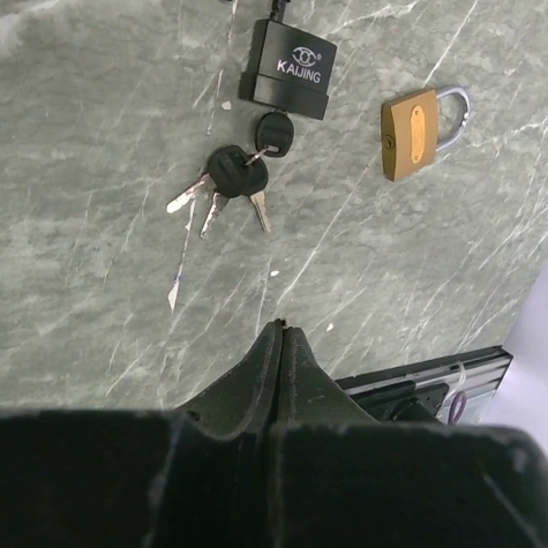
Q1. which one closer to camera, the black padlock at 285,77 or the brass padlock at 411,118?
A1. The black padlock is nearer.

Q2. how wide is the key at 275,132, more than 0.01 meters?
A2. yes

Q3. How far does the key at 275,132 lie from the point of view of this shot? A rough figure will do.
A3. About 0.30 meters.

